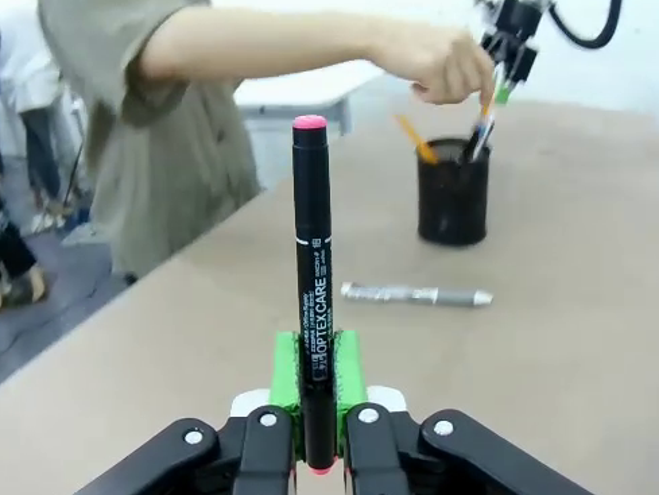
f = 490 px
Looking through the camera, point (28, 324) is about one hundred eighty-seven centimetres away.
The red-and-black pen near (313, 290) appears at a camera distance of twelve centimetres.
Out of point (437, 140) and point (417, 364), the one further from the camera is point (437, 140).
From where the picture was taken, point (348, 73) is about one hundred twenty-six centimetres away.
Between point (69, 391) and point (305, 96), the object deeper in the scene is point (305, 96).
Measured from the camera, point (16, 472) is thirty centimetres away.
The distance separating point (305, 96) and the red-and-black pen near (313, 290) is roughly one hundred five centimetres.
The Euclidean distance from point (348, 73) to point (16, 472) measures one hundred twenty centimetres.
